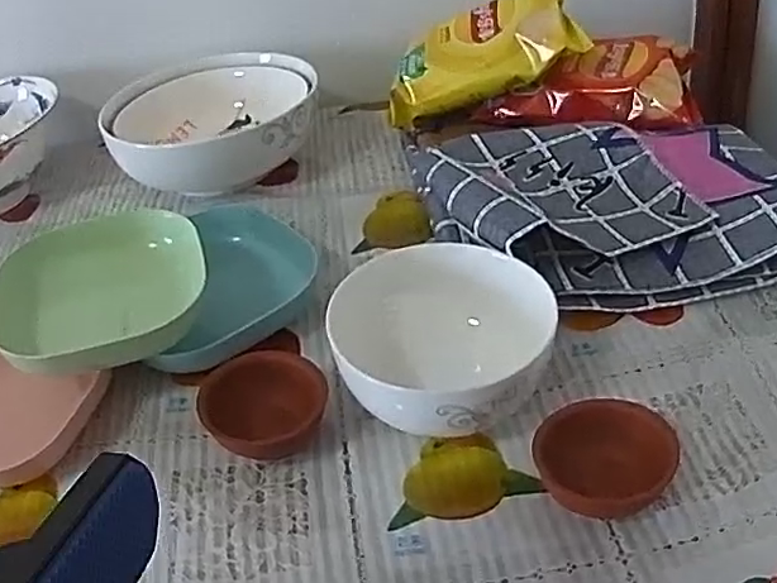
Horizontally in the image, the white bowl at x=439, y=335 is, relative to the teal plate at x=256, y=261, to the right.
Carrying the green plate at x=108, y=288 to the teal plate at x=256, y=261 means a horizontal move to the right in the frame.
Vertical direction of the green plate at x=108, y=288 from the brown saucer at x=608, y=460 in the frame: up
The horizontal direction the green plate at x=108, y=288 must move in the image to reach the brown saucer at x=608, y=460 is right.
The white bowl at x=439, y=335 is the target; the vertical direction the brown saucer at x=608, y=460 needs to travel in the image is up.
